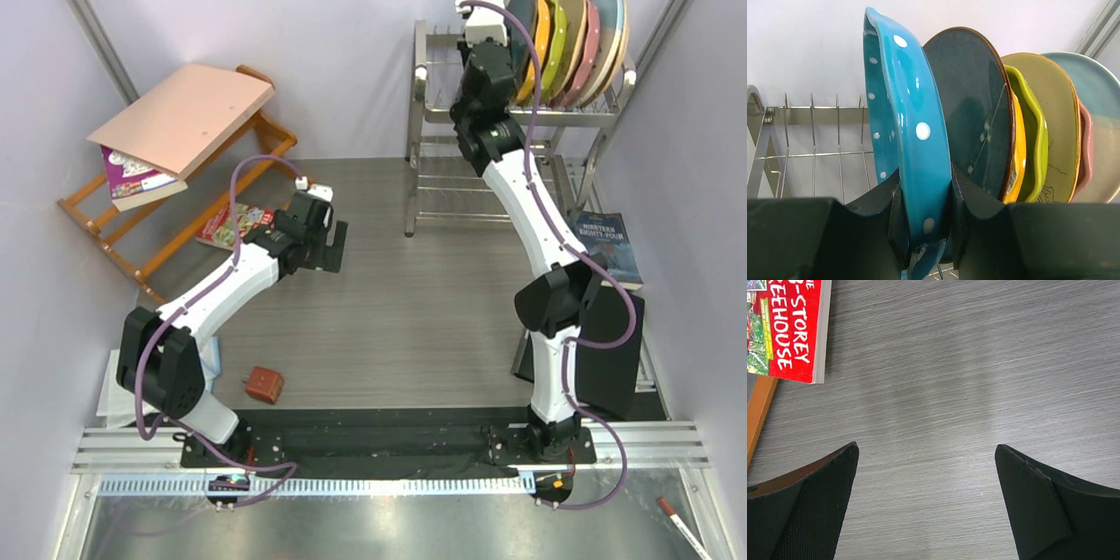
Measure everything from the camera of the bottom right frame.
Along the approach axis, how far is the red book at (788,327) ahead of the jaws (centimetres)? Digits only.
14.5

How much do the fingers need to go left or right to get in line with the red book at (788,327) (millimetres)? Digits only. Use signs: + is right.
-148

